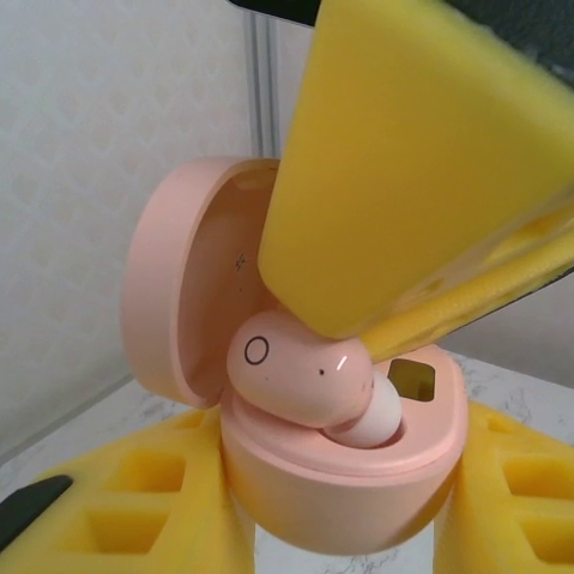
The length of the pink earbud is about 26 mm.
The pink earbud appears at a camera distance of 59 mm.
The pink earbud at (310, 380) lies at a distance from the pink charging case at (324, 496) of about 15 mm.
The pink earbud has a width of 12 mm.
